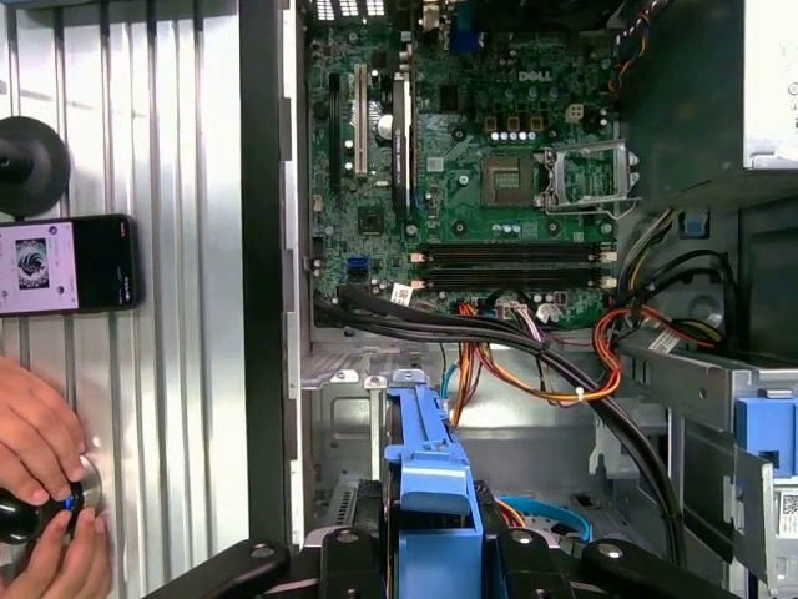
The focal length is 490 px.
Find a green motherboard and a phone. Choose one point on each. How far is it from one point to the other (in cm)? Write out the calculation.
Green motherboard: at (519, 96), depth ≈ 39.3 cm
Phone: at (65, 265), depth ≈ 40.7 cm
Offset across the image ≈ 39.8 cm
Depth offset = 40.7 − 39.3 = 1.4 cm
Total distance = √(offset across the image² + depth offset²) = √(39.8² + 1.4²) = 39.8 cm
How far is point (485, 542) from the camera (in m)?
0.116
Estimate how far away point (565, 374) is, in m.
0.332
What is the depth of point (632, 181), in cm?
36.7
